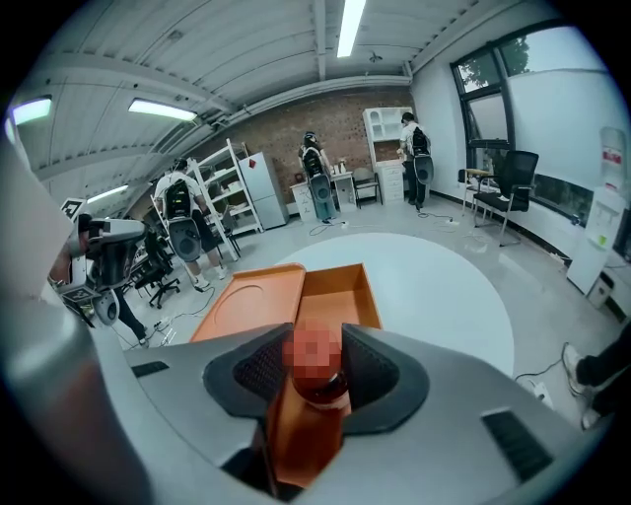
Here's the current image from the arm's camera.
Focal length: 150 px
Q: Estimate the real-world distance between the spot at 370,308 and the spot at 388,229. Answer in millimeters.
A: 1942
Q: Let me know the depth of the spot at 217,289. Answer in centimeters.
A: 164.4
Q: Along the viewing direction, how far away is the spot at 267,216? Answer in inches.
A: 121.8
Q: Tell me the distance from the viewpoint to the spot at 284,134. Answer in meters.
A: 2.761
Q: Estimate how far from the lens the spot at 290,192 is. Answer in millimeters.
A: 3417
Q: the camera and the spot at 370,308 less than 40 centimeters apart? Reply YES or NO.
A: YES
